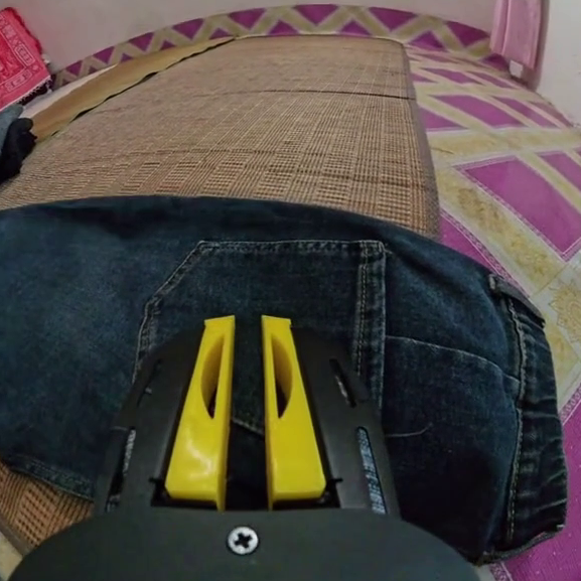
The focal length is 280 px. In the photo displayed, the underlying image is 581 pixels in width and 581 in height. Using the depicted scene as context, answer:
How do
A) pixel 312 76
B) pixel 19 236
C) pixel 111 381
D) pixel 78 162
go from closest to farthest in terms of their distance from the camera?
pixel 111 381
pixel 19 236
pixel 78 162
pixel 312 76

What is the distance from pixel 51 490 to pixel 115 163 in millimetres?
515

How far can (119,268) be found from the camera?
0.26 meters

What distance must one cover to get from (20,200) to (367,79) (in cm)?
87.0

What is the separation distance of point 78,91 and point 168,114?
132.9 cm

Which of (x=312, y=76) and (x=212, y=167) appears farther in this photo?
(x=312, y=76)

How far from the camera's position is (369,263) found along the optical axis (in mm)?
211

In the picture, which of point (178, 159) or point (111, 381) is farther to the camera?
point (178, 159)

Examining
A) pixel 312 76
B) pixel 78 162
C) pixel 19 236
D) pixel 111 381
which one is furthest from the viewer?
pixel 312 76

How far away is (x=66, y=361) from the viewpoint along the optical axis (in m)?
0.19

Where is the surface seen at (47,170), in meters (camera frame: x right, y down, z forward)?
(-0.546, -0.299, 0.476)

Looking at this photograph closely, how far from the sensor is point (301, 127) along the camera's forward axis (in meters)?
0.44

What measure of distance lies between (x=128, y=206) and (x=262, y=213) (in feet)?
0.63

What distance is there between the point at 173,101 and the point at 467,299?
78.4 cm

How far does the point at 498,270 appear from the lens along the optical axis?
24.4 cm

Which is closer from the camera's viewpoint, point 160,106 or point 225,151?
point 225,151

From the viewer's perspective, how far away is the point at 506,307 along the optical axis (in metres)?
0.19

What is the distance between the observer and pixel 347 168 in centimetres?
35.1

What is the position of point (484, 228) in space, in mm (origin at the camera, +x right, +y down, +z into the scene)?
(219, -74, 279)

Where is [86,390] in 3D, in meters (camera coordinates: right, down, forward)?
(-0.163, 0.077, 0.180)

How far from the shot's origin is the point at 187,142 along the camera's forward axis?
0.44 meters

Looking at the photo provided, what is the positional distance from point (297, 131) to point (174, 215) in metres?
0.26

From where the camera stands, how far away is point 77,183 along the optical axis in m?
0.41
